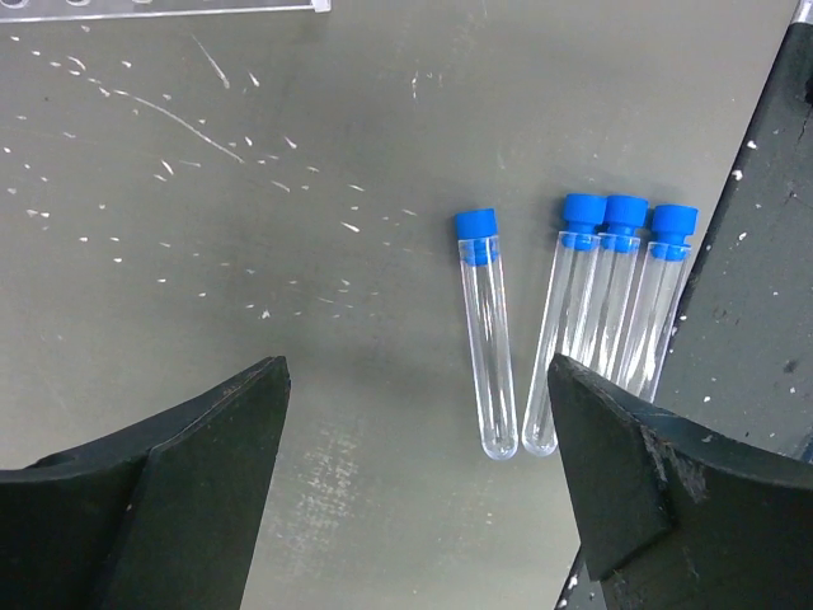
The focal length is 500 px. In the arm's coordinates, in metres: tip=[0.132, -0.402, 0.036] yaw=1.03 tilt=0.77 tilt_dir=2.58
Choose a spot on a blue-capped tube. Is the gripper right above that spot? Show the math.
Blue-capped tube: at (478, 242)
Where the gripper would land: (415, 355)
Error right in the image ≈ 0.020 m
Error up in the image ≈ 0.037 m
Image right, in the arm's axes = (cos(yaw), sin(yaw)) = (cos(1.03), sin(1.03)) = (0.515, 0.857)
Image up, in the arm's axes = (-sin(yaw), cos(yaw)) = (-0.857, 0.515)
Move = error right · image right + error up · image up = 0.020 · (0.515, 0.857) + 0.037 · (-0.857, 0.515) = (-0.021, 0.036) m
Target = tip + move = (0.132, -0.402) + (-0.021, 0.036) = (0.111, -0.366) m
Length of the move = √((-0.021)² + 0.036²) = 0.042 m
Lined up (within 0.02 m)? 0.042 ≥ 0.02, so no
